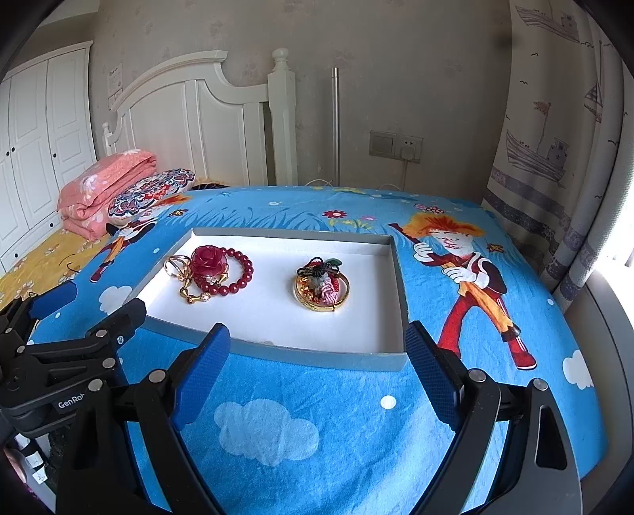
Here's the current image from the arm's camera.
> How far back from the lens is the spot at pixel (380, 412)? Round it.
about 0.16 meters
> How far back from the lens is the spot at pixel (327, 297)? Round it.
about 0.24 meters
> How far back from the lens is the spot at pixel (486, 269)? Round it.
about 0.30 meters
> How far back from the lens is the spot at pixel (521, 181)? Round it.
about 0.37 meters
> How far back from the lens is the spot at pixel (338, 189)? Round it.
about 0.51 meters
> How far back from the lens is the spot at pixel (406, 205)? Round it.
about 0.46 meters
